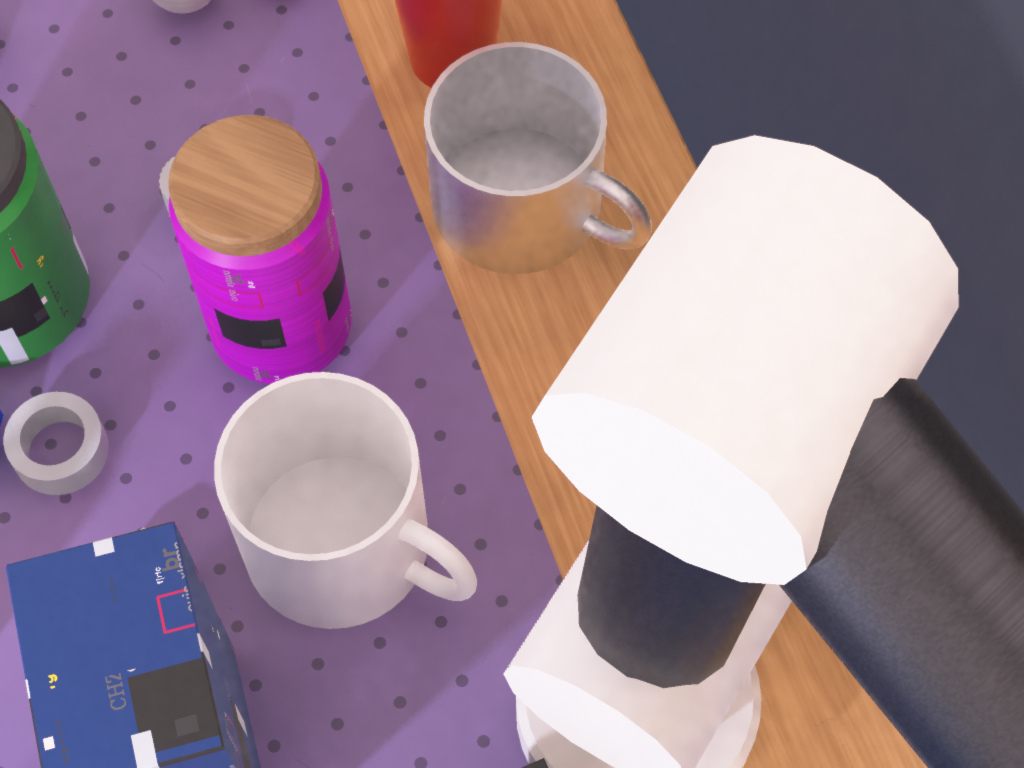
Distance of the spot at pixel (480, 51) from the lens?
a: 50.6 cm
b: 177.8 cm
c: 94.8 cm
c
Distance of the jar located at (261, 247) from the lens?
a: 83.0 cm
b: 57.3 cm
a
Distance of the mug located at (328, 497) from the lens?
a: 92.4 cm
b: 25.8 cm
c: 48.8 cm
a
